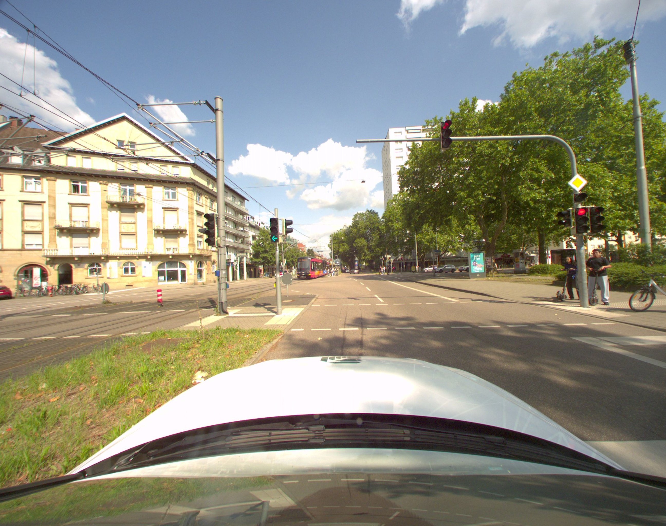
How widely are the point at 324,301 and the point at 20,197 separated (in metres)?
44.1

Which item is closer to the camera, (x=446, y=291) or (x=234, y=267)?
(x=446, y=291)

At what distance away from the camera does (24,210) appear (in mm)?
30820

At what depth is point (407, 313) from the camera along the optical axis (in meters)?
8.05

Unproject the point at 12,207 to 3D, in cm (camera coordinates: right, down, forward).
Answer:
(-3956, -644, 3032)

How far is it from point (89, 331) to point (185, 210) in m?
35.6

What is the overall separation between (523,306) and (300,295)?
9.73m

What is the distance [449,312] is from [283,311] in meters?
5.55

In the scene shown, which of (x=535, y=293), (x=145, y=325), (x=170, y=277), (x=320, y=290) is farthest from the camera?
(x=170, y=277)

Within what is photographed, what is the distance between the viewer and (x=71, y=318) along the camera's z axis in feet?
31.1

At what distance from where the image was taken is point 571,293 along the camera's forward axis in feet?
31.1

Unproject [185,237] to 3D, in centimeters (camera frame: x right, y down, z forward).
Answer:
(-2278, -347, 3727)

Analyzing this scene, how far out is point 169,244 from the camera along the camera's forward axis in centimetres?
3660

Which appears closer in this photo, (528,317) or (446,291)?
(528,317)

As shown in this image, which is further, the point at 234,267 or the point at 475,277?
the point at 234,267

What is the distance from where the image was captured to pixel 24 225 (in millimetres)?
30724

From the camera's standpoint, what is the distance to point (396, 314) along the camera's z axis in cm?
783

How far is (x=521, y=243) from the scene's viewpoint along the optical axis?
5827cm

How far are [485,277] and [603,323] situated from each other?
17.3m

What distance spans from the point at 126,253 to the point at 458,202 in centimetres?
4171

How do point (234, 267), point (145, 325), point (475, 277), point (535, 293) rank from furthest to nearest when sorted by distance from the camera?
point (234, 267) → point (475, 277) → point (535, 293) → point (145, 325)

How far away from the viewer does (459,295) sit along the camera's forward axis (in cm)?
1245

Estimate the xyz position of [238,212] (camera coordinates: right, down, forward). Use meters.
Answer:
(-22.27, -10.84, 55.73)
